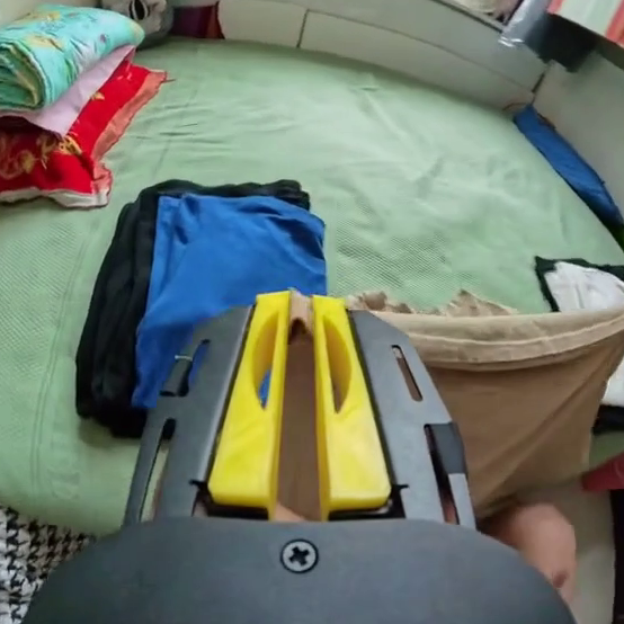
### The spot at x=269, y=169 is how far from the camera?
approx. 62.7 centimetres

### What's the depth of the spot at x=332, y=48 in this frame?
approx. 119.0 centimetres

### Give me the depth of the spot at x=212, y=308.
approx. 36.2 centimetres

### Figure out the depth difference between the spot at x=550, y=272 and the closer spot at x=204, y=297
approx. 23.5 centimetres

